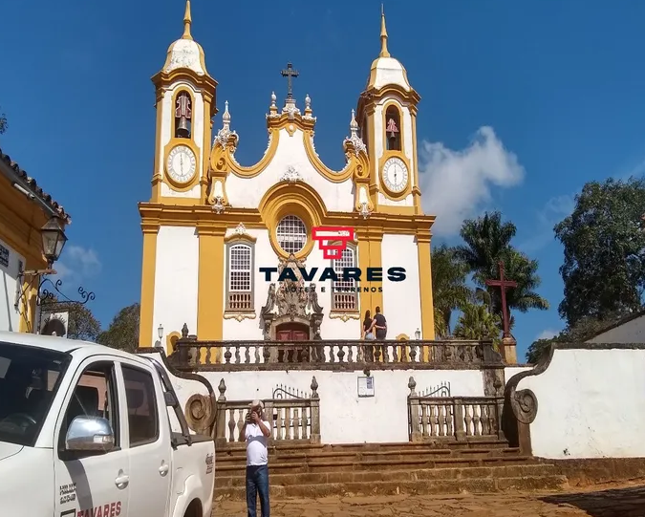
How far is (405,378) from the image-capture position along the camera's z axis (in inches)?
601

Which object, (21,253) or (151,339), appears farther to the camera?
(151,339)

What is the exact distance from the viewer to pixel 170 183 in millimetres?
22633

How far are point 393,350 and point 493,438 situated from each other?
12.7 feet

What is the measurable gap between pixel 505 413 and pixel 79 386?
36.5 ft

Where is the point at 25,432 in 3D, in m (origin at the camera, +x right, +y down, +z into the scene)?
(-1.27, 0.75, 2.84)

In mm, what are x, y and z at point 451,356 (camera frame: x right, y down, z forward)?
(3212, 2450, 16324)

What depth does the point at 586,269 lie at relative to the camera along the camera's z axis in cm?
3355

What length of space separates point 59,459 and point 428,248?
21199 mm

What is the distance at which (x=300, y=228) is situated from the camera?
76.3ft

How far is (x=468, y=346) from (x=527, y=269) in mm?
17219

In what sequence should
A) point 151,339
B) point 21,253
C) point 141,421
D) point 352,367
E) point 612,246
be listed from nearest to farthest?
point 141,421 < point 21,253 < point 352,367 < point 151,339 < point 612,246

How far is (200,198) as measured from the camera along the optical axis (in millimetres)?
22570

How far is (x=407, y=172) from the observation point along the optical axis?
79.7ft

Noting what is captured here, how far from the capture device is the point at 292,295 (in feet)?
70.1

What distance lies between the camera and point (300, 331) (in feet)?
70.4

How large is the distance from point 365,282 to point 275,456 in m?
11.0

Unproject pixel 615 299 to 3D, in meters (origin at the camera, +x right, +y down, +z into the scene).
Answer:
(14.65, 2.05, 32.62)

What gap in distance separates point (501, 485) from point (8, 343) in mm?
9735

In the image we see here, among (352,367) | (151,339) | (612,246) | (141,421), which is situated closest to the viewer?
(141,421)

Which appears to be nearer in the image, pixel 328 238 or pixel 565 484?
pixel 565 484

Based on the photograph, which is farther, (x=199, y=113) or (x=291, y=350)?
(x=199, y=113)

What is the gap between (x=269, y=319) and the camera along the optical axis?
21.1m
